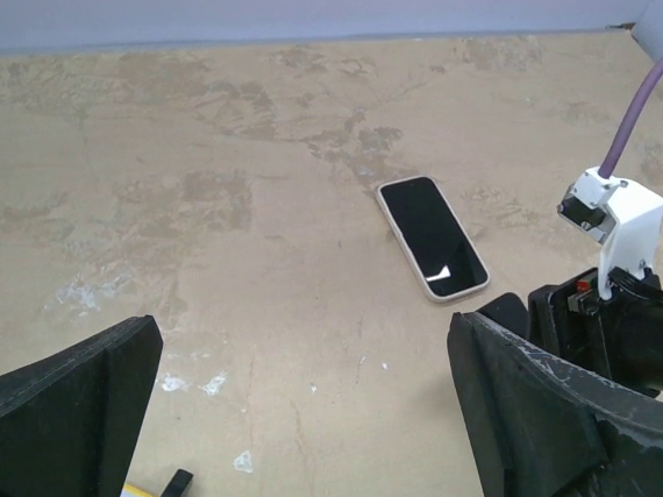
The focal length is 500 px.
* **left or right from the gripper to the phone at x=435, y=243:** right
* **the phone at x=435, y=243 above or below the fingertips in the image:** above
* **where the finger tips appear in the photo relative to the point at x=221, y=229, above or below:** below
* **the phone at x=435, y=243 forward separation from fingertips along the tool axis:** 28 centimeters
